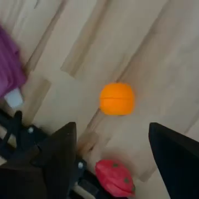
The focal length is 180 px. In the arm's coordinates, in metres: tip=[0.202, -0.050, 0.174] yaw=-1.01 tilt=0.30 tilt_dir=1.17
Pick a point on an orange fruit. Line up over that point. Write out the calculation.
Orange fruit: pixel (116, 99)
Spot straight below the gripper: (123, 104)
Error right in the image ≈ -0.010 m
Error up in the image ≈ 0.007 m
Image right, in the arm's axes = (cos(yaw), sin(yaw)) = (cos(-1.01), sin(-1.01)) = (0.532, -0.847)
Image up, in the arm's axes = (-sin(yaw), cos(yaw)) = (0.847, 0.532)
Move = error right × image right + error up × image up = -0.010 × (0.532, -0.847) + 0.007 × (0.847, 0.532) = (0.001, 0.012) m
Goal = tip + move = (0.202, -0.050) + (0.001, 0.012) = (0.203, -0.038) m
Length of the move = √(0.001² + 0.012²) = 0.012 m
Lined up before moving (within 0.02 m)? 0.012 < 0.02, so yes
